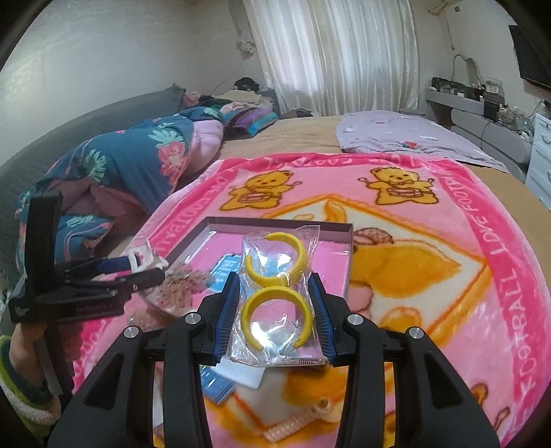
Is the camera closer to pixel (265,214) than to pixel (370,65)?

yes

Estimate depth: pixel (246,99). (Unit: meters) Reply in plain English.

1.99 m from the camera.

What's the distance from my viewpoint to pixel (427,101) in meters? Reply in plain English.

The camera is 1.84 m from pixel (427,101).

